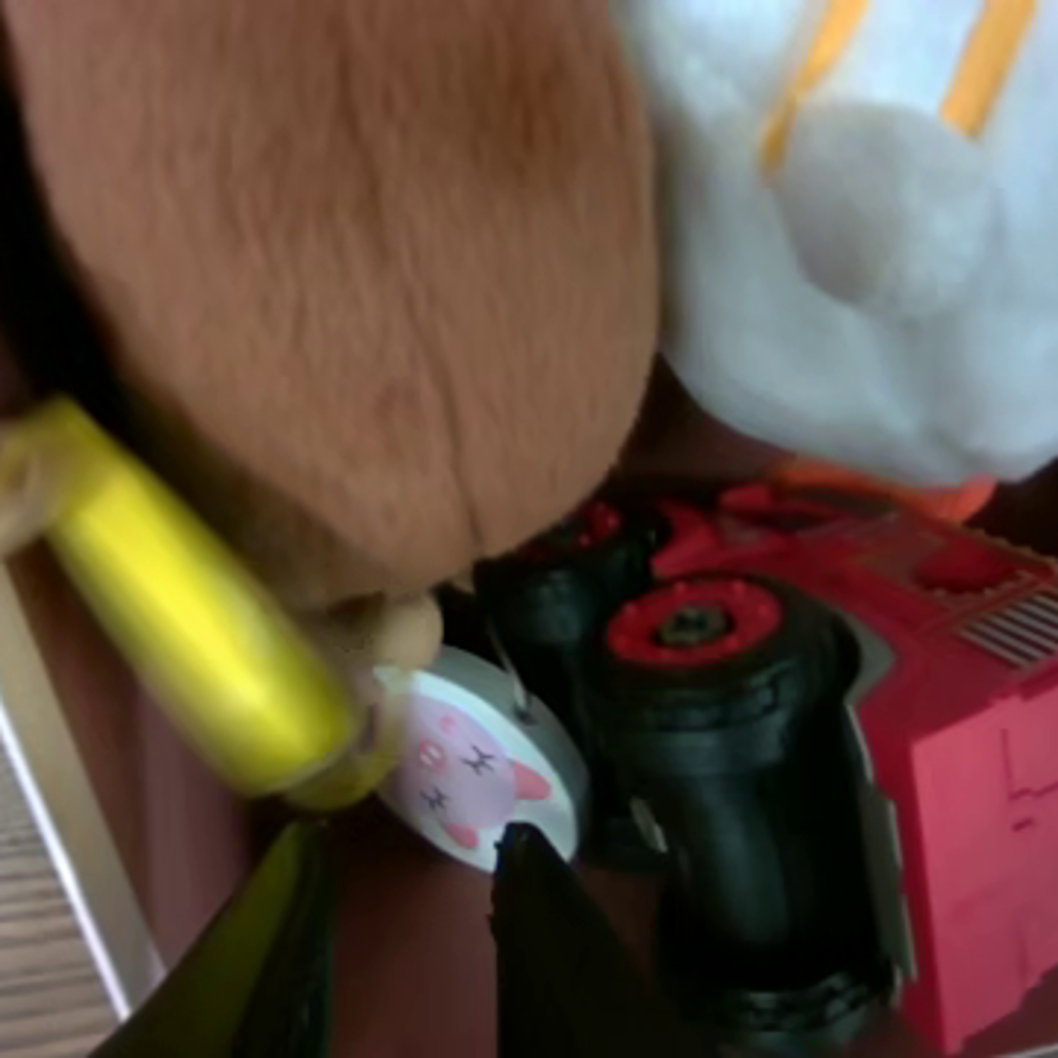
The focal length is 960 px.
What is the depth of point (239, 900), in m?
0.07
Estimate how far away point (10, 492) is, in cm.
8.9
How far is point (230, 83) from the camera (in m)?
0.09
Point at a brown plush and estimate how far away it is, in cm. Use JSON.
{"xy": [345, 171], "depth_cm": 8.9}
